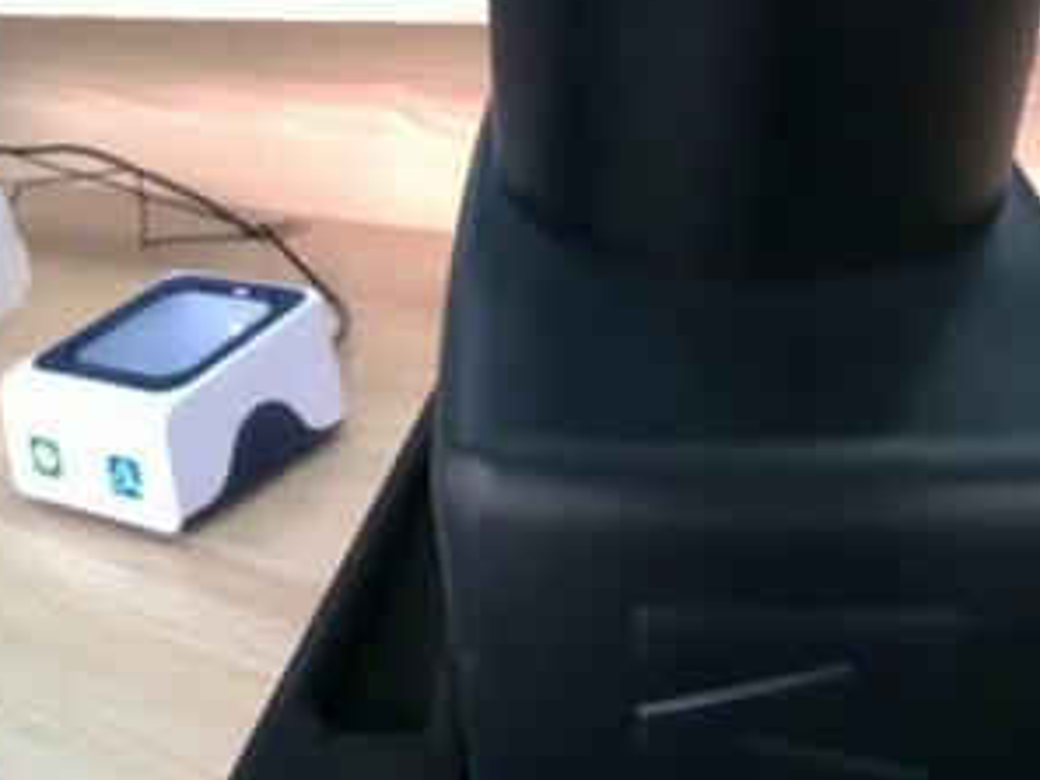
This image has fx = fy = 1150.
If a plate must go to the left of both the black pump bottle near (779, 470) and the scanner near (176, 396) in the image, which one must it go beside, the black pump bottle near (779, 470) or the scanner near (176, 396)? The scanner
After turning the image 90 degrees counterclockwise, is the black pump bottle near (779, 470) above or below the scanner near (176, 396)? Above
